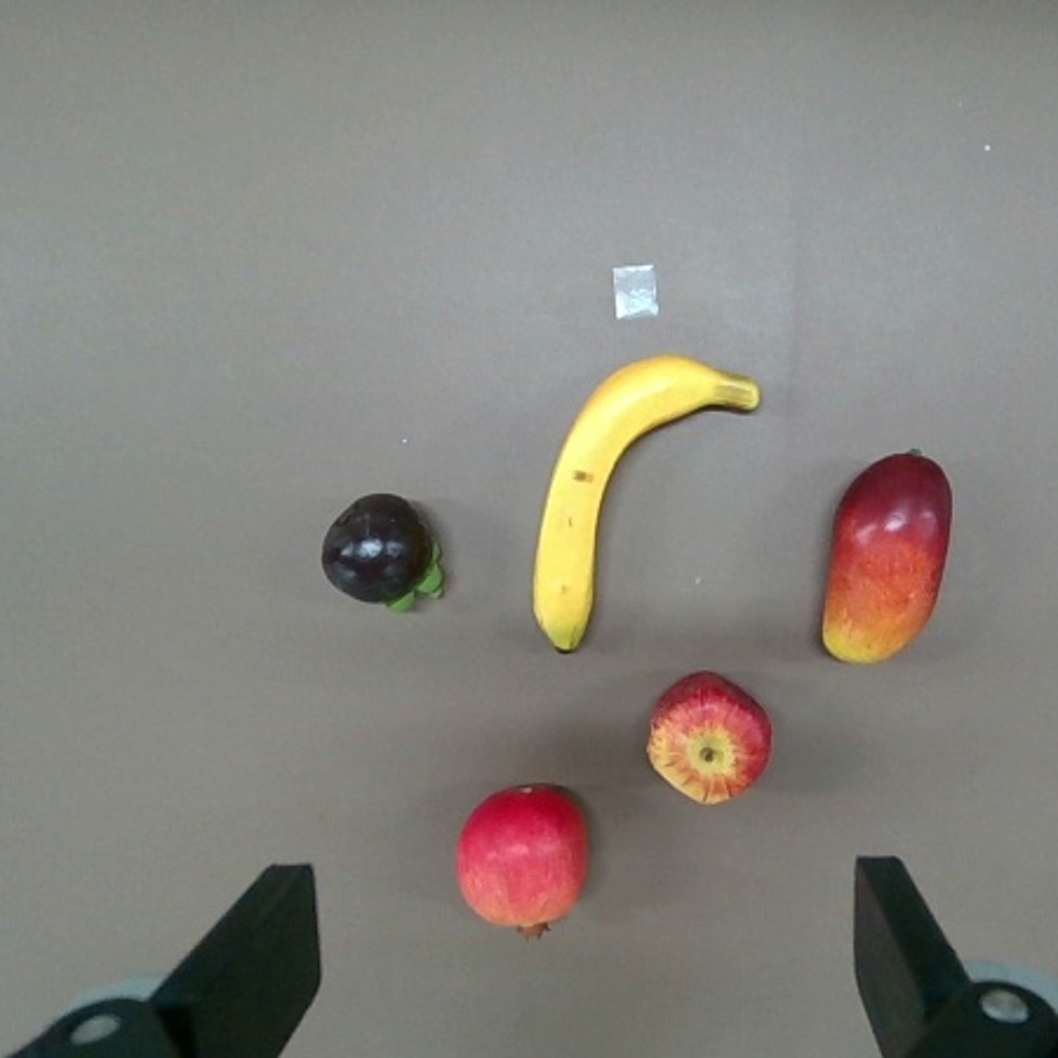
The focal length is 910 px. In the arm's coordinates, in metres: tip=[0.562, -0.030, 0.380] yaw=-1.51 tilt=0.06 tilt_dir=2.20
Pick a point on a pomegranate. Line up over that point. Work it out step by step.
Pomegranate: at (525, 842)
Where the gripper would land: (666, 562)
Gap right in the picture: about -0.079 m
Gap up in the picture: about -0.147 m
Picture right, in the arm's axes = (cos(yaw), sin(yaw)) = (cos(-1.51), sin(-1.51)) = (0.061, -0.998)
Picture up, in the arm's axes = (-sin(yaw), cos(yaw)) = (0.998, 0.061)
Move = gap right * picture right + gap up * picture up = -0.079 * (0.061, -0.998) + (-0.147) * (0.998, 0.061) = (-0.152, 0.070) m
New position = tip + move = (0.562, -0.030) + (-0.152, 0.070) = (0.410, 0.040) m
Distance to move = sqrt((-0.152)^2 + 0.070^2) = 0.167 m
Lined up before moving (within 0.02 m)? 0.167 >= 0.02, so no
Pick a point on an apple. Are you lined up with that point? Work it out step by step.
Apple: at (713, 732)
Where the gripper would land: (666, 562)
Gap right in the picture: about 0.026 m
Gap up in the picture: about -0.084 m
Picture right, in the arm's axes = (cos(yaw), sin(yaw)) = (cos(-1.51), sin(-1.51)) = (0.061, -0.998)
Picture up, in the arm's axes = (-sin(yaw), cos(yaw)) = (0.998, 0.061)
Move = gap right * picture right + gap up * picture up = 0.026 * (0.061, -0.998) + (-0.084) * (0.998, 0.061) = (-0.082, -0.031) m
New position = tip + move = (0.562, -0.030) + (-0.082, -0.031) = (0.480, -0.061) m
Distance to move = sqrt((-0.082)^2 + (-0.031)^2) = 0.088 m
Lined up (within 0.02 m)? 0.088 >= 0.02, so no
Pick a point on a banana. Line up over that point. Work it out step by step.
Banana: at (654, 391)
Where the gripper would land: (666, 562)
Gap right in the picture: about -0.003 m
Gap up in the picture: about 0.100 m
Picture right, in the arm's axes = (cos(yaw), sin(yaw)) = (cos(-1.51), sin(-1.51)) = (0.061, -0.998)
Picture up, in the arm's axes = (-sin(yaw), cos(yaw)) = (0.998, 0.061)
Move = gap right * picture right + gap up * picture up = -0.003 * (0.061, -0.998) + 0.100 * (0.998, 0.061) = (0.100, 0.009) m
New position = tip + move = (0.562, -0.030) + (0.100, 0.009) = (0.662, -0.021) m
Distance to move = sqrt(0.100^2 + 0.009^2) = 0.100 m
Lined up before moving (within 0.02 m)? 0.100 >= 0.02, so no
